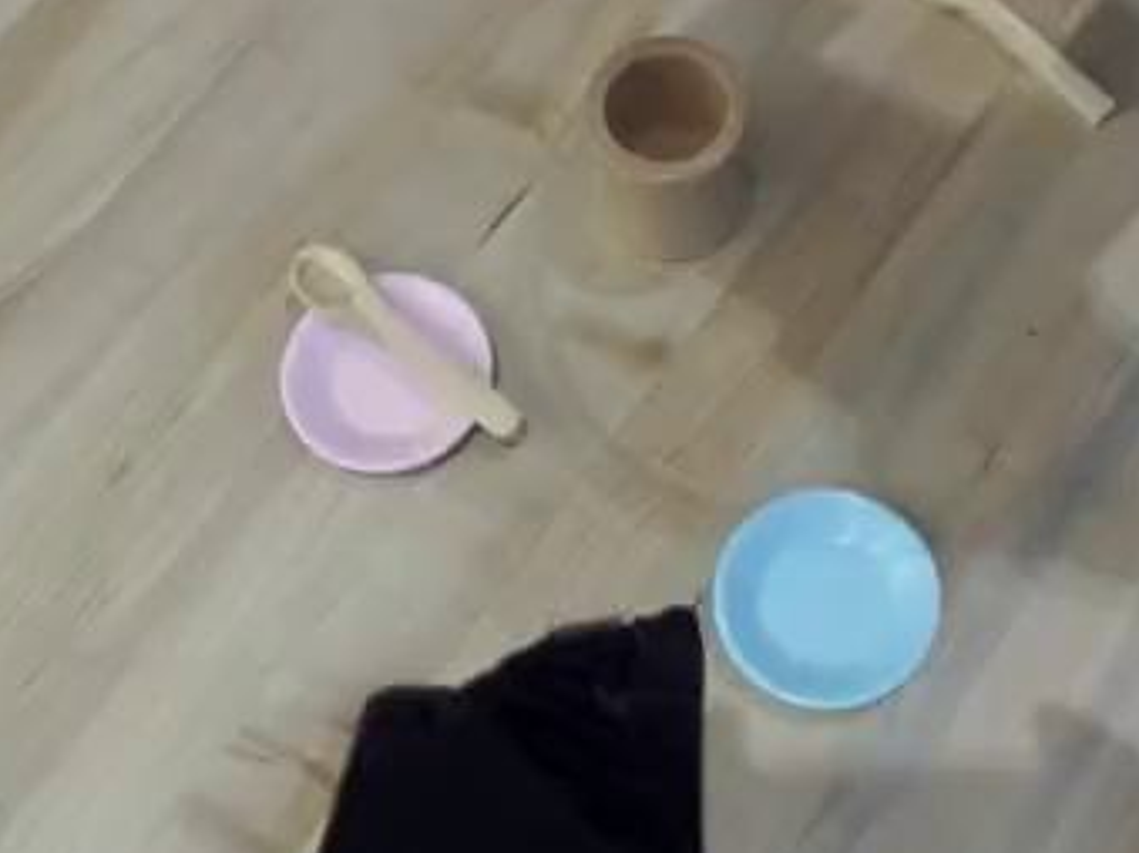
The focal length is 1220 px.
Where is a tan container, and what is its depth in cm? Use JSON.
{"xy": [666, 99], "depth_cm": 44.8}
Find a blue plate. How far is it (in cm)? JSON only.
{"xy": [824, 592], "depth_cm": 43.5}
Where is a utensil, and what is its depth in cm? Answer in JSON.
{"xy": [330, 283], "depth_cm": 46.2}
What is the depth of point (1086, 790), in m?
0.418
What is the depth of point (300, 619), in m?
0.443
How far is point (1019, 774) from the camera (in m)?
0.420
